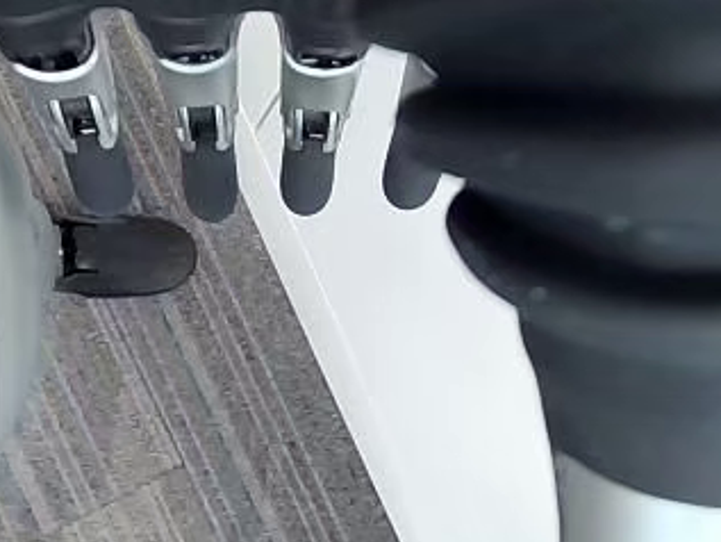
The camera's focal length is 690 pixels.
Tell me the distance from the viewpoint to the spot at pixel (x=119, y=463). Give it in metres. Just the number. 0.531
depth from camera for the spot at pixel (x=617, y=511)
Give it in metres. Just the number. 0.067
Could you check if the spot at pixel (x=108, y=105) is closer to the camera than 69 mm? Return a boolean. false
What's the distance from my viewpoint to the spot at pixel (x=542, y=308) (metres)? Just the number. 0.061
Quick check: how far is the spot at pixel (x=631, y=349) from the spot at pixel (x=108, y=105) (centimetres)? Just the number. 12.9
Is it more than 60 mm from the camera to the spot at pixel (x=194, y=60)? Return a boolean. true
